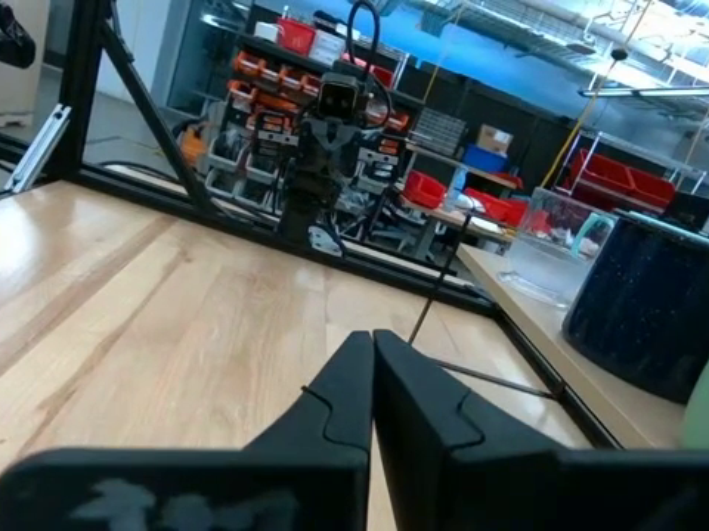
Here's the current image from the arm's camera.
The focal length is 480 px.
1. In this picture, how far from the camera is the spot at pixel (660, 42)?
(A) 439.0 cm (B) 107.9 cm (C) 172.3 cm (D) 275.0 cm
A
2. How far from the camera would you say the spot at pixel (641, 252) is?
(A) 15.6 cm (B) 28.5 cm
B
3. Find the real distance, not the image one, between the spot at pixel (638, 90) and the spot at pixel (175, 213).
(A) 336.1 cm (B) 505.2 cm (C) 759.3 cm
B
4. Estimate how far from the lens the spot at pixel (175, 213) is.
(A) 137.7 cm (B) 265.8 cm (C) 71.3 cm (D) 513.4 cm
C
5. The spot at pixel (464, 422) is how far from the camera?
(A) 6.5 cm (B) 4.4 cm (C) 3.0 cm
A
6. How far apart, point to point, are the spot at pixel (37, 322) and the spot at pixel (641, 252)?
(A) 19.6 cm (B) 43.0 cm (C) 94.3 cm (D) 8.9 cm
B
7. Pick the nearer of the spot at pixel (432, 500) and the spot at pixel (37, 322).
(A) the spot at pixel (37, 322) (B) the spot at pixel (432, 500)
B
